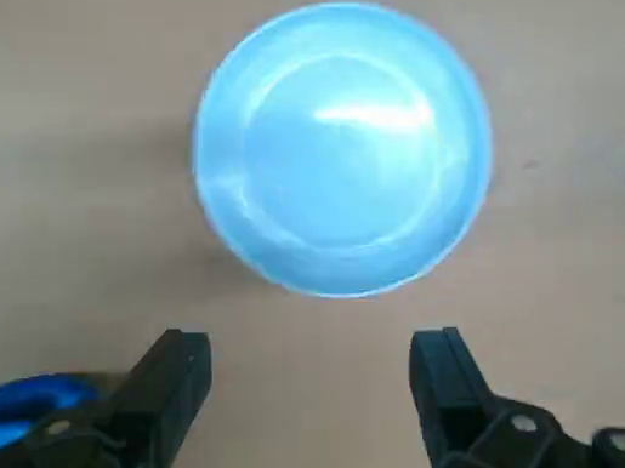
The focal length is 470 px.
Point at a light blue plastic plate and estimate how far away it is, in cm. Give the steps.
Position in the image: (341, 155)
Edges: (193, 149), (490, 149)
Size in pixels = 490 − 193 = 297 px
Actual size ≈ 20.0 cm
Depth = focal length × actual size ÷ size in pixels = 470 × 20.0 ÷ 297 = 31.6 cm
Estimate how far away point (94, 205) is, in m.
0.33
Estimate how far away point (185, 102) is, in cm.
32.6
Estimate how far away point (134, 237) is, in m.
0.34
